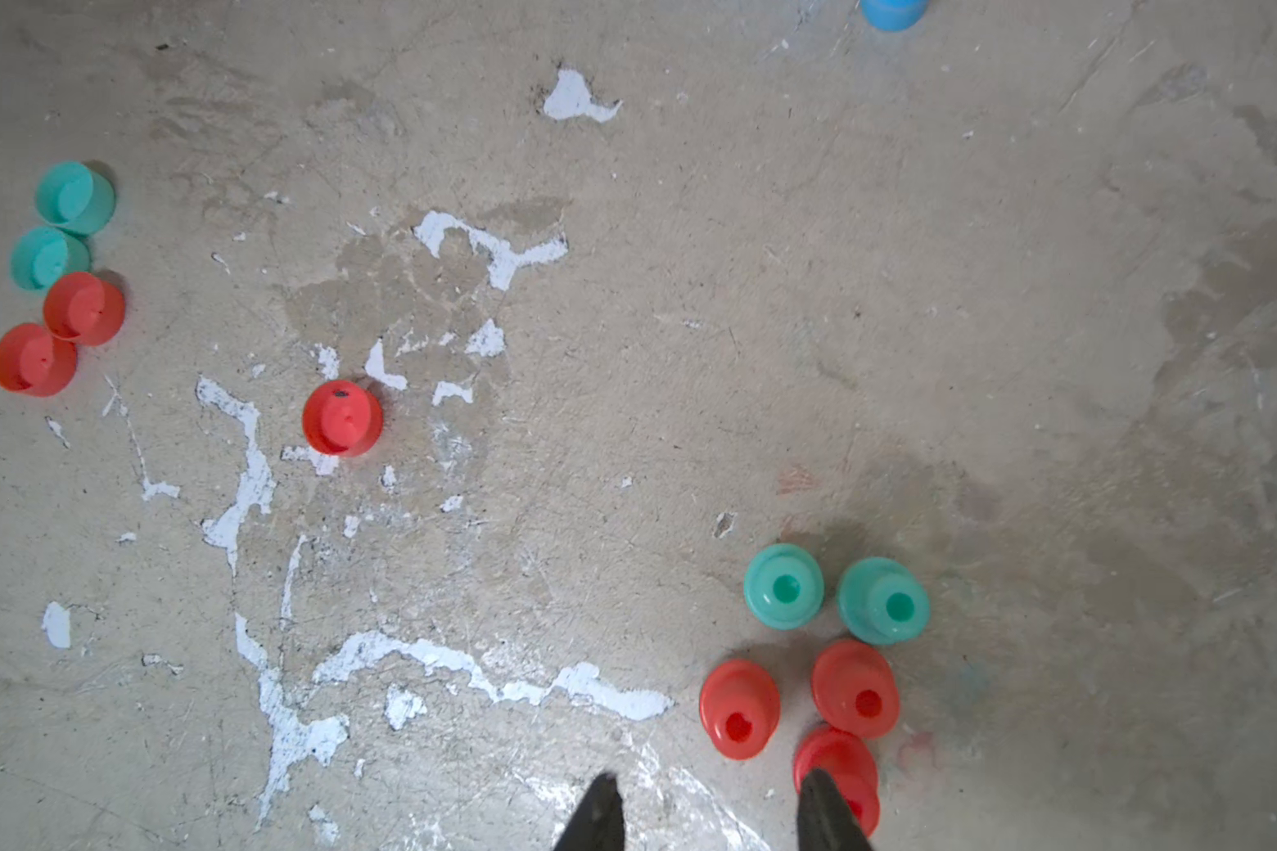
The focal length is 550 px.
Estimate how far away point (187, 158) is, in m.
0.230
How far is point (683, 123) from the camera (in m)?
0.216
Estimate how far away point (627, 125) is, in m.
0.217
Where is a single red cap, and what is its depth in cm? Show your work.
Pixel: (342, 417)
Edges: (302, 414), (384, 423)
Apparent size = √((384 − 302)² + (423 − 414)²) = 82 px
Actual size ≈ 3.0 cm
Distance = focal length × actual size ÷ apparent size = 550 × 3.0 ÷ 82 = 20.1 cm
